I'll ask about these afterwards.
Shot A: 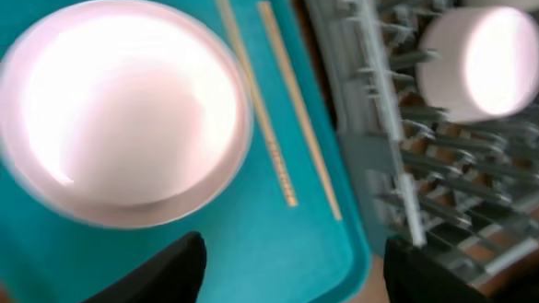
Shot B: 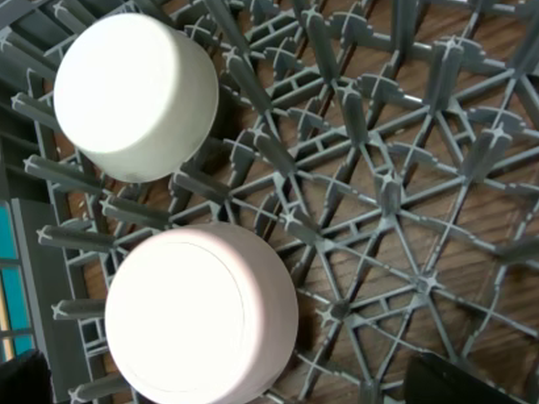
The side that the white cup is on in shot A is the right.
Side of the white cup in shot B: left.
